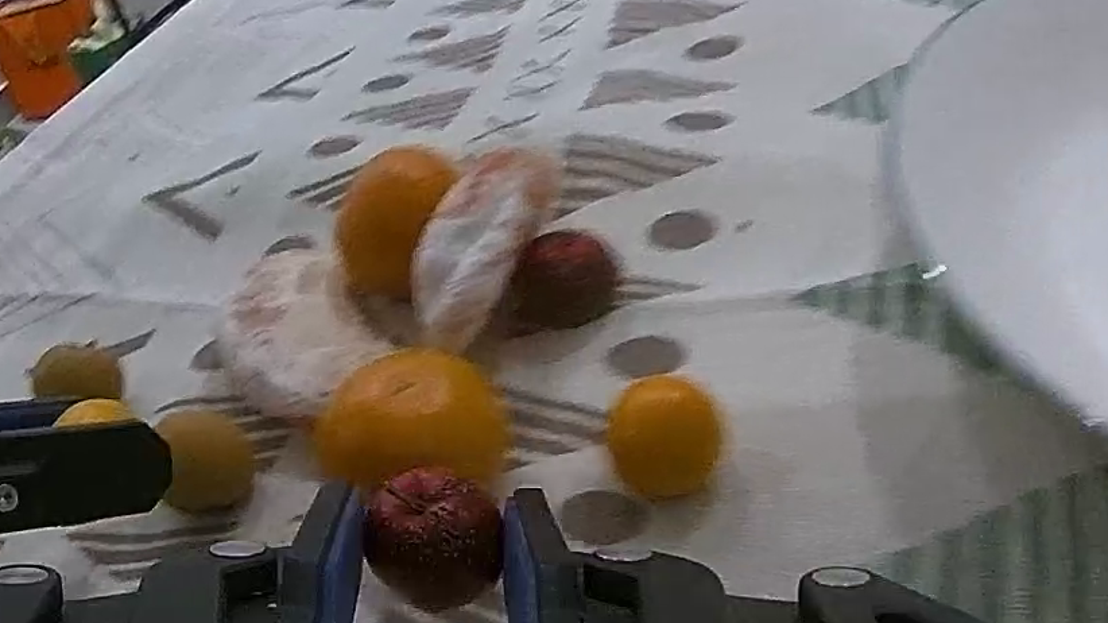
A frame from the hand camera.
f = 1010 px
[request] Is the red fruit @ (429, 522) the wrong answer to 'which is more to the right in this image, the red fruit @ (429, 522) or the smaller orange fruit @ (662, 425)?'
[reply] yes
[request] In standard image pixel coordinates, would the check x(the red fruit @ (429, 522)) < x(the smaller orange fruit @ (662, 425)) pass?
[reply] yes
